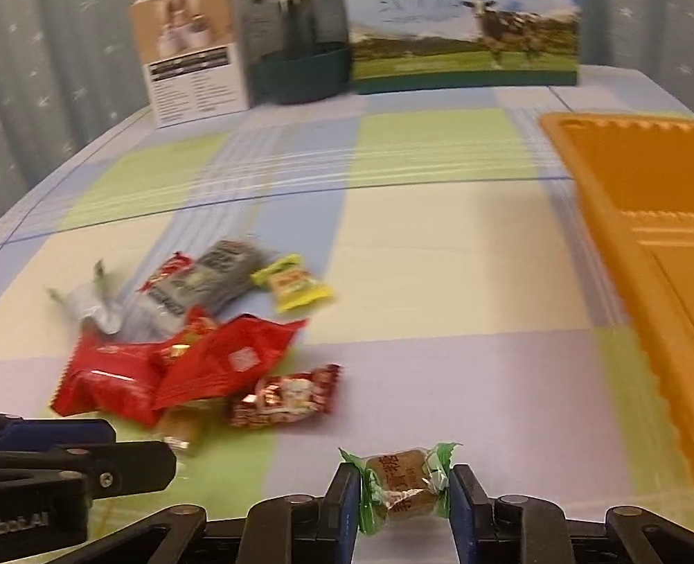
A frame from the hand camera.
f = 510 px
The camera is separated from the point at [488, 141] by 432 mm.
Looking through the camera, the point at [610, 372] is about 213 mm away.
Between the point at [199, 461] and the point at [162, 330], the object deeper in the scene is the point at [162, 330].
